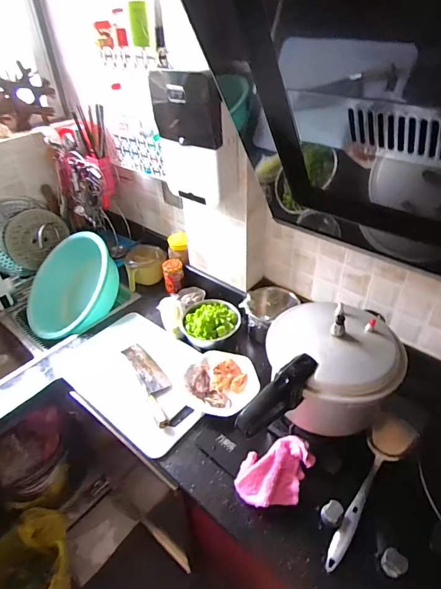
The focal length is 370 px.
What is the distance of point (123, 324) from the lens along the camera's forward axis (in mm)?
1197

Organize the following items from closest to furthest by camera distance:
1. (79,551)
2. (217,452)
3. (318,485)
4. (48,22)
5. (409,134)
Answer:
1. (409,134)
2. (318,485)
3. (217,452)
4. (48,22)
5. (79,551)

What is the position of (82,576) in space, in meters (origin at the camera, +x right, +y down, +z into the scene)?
(-0.494, 1.006, 1.328)

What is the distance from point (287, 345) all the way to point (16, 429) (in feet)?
3.118

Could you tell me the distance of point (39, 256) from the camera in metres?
1.437

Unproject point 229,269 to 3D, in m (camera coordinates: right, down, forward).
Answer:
(0.029, -0.080, 1.190)

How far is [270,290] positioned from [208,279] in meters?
0.208

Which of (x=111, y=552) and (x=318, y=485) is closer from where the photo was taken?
(x=318, y=485)

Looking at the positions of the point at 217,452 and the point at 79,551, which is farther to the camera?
the point at 79,551

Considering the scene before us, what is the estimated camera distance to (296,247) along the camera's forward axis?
1028 millimetres

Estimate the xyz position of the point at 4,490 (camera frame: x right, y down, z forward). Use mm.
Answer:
(-691, 624, 1188)

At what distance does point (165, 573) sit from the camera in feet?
4.400

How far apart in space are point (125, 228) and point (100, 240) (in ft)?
0.458

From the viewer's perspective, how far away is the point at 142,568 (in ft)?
4.468

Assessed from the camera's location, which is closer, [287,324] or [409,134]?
[409,134]

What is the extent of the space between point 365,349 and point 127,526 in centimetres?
124.1

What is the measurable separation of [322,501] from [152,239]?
1038 mm

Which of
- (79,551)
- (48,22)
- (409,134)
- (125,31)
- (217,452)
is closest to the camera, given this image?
(409,134)

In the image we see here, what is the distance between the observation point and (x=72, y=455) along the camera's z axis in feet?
4.443

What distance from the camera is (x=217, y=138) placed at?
836 millimetres

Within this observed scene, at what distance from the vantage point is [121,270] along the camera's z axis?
132.5 cm

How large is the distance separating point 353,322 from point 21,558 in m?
1.208

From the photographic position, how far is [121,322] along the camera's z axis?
121.0 centimetres
